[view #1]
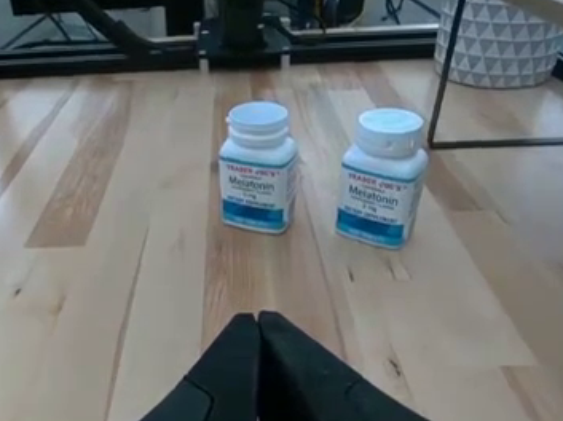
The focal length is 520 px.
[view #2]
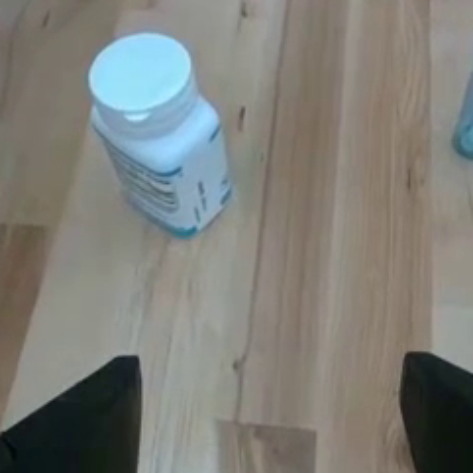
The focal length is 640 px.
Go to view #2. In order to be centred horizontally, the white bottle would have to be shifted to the right.
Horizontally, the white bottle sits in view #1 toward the right.
